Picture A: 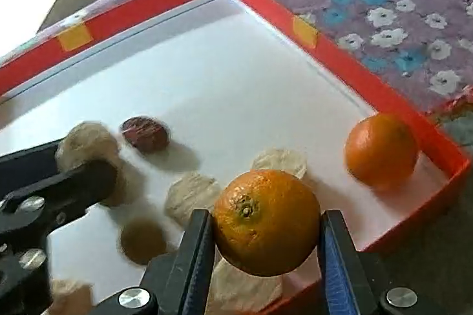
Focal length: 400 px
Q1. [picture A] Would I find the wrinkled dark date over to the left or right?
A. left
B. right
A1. A

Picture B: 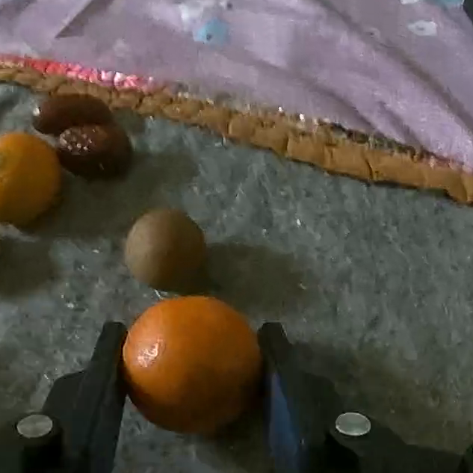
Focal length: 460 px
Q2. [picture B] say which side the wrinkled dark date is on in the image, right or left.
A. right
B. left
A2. B

